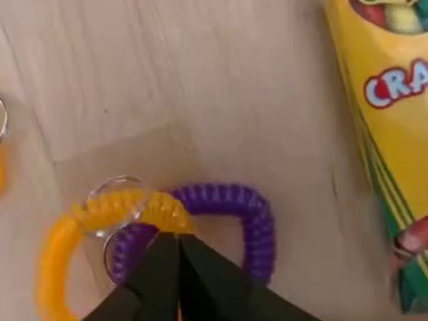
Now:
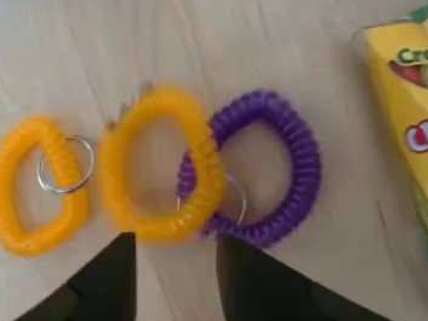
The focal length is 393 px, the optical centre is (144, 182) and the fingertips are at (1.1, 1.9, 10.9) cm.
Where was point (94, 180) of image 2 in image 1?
[7, 142]
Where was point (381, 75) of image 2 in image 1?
[340, 14]
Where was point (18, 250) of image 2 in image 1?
out of view
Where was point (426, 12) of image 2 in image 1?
out of view
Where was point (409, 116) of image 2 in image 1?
[370, 65]
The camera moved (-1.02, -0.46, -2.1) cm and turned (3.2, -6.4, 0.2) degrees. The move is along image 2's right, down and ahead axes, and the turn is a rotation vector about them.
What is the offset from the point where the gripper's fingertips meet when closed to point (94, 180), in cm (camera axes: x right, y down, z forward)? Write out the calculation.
Same point in image 1: (7, 142)
Lens distortion: small
With the camera's turn undone = (7, 142) rotated by (-3.2, 6.4, -0.2) degrees = (55, 165)
Disparity in x = 55 - 94 = -39 px
Pixels from centre = 55 - 144 = -89 px
Depth = (focal length * move right - pixels from centre * move ahead) / disparity = (393 * (-1.02) - (-89) * (-2.1)) / (-39) = (-400.86 - 186.9) / (-39) = -587.76 / (-39) = 15.1 cm
Right of the camera = (x - centre x) * depth / focal length = (94 - 144) * 15.1 / 393 = -1.9 cm
Down from the camera = (y - centre y) * depth / focal length = (180 - 182) * 15.1 / 393 = -0.1 cm
From the fingertips = (right, down, depth) - fingertips = (-1.9, -0.1, 15.1) - (1.1, 1.9, 10.9) = (-3.0, -2.0, 4.2) cm
Between the fingers? no
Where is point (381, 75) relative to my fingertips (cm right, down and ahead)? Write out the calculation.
Same point in image 1: (340, 14)
Lens distortion: small
With the camera's turn undone = (340, 14) rotated by (-3.2, 6.4, -0.2) degrees = (392, 29)
Disparity in y = 29 - 75 = -46 px
Pixels from centre = 29 - 182 = -153 px
Depth = (focal length * move down - pixels from centre * move ahead) / disparity = (393 * (-0.46) - (-153) * (-2.1)) / (-46) = (-180.78 - 321.3) / (-46) = -502.08 / (-46) = 10.9 cm
Right of the camera = (x - centre x) * depth / focal length = (381 - 144) * 10.9 / 393 = 6.6 cm
Down from the camera = (y - centre y) * depth / focal length = (75 - 182) * 10.9 / 393 = -3.0 cm
From the fingertips = (right, down, depth) - fingertips = (6.6, -3.0, 10.9) - (1.1, 1.9, 10.9) = (5.5, -4.9, 0.0) cm
Between the fingers? no
